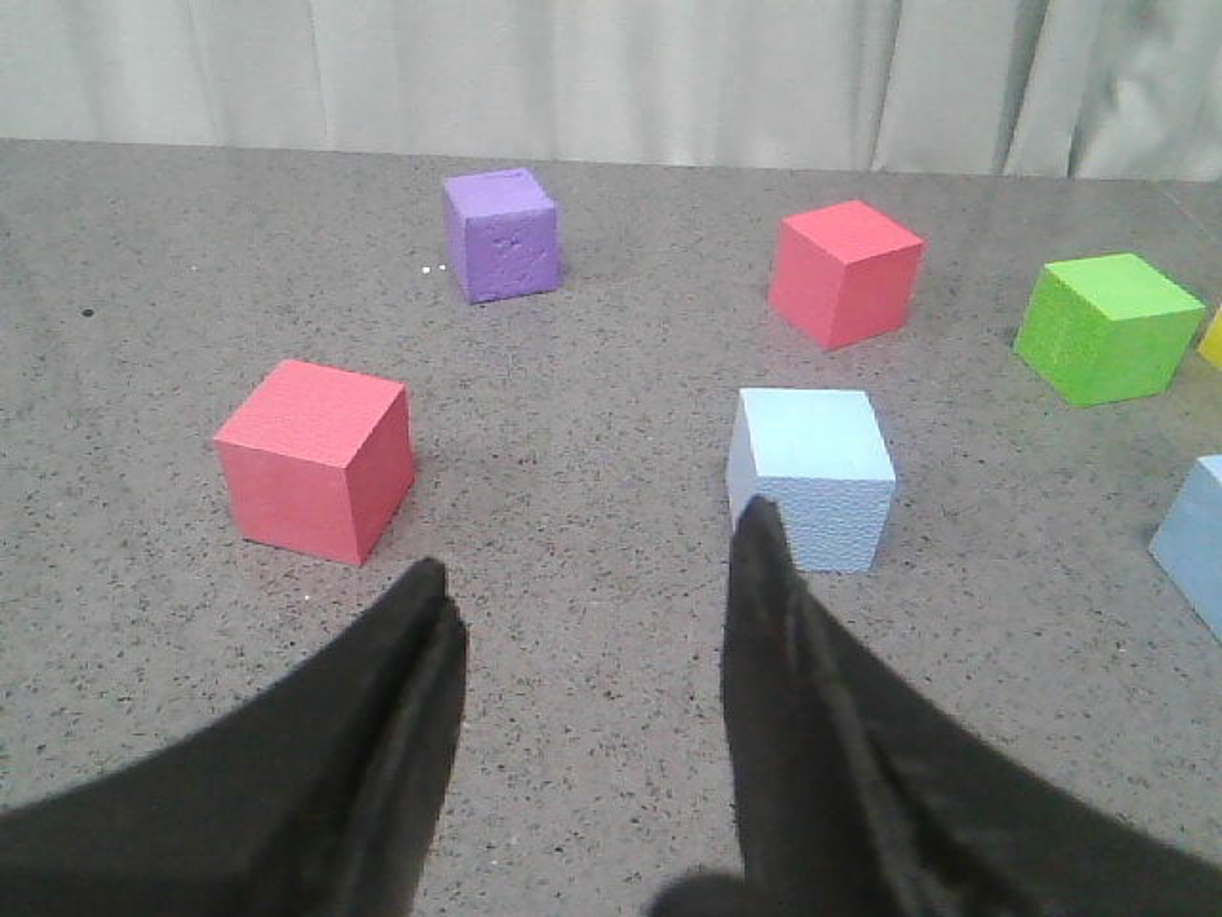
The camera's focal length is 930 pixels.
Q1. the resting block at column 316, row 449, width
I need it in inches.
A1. 3.7 inches

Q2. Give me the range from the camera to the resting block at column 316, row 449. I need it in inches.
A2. 15.4 inches

